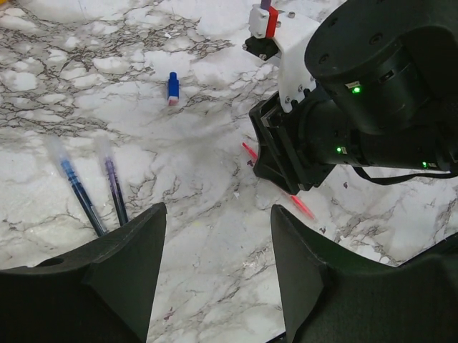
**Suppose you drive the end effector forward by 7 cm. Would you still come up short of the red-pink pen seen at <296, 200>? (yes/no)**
yes

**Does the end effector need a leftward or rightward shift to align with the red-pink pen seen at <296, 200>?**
right

